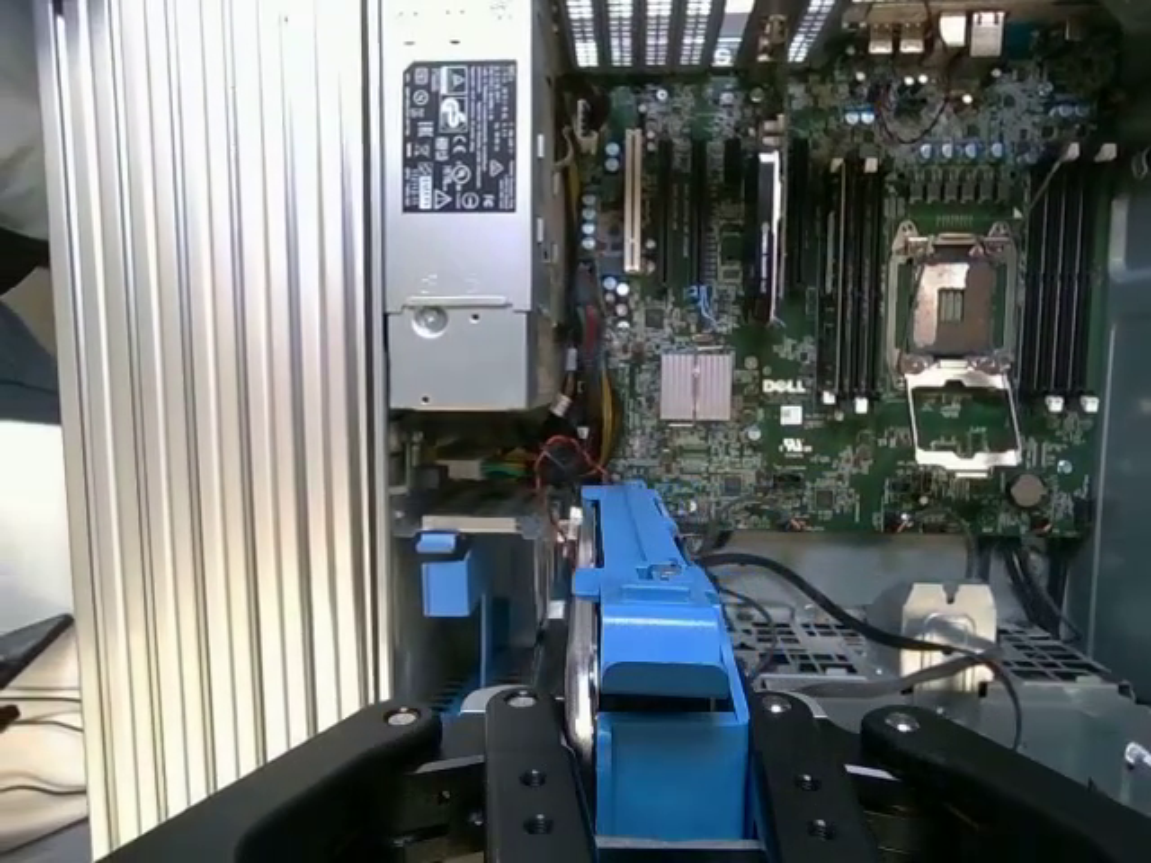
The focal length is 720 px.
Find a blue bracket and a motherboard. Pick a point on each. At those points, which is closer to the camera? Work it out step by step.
Blue bracket: at (673, 705), depth: about 10.1 cm
Motherboard: at (846, 256), depth: about 44.2 cm
Compare the depths: 10.1 < 44.2
Closer to the camera: blue bracket
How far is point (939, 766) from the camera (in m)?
0.092
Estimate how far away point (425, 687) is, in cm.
39.7
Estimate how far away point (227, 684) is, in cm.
52.7
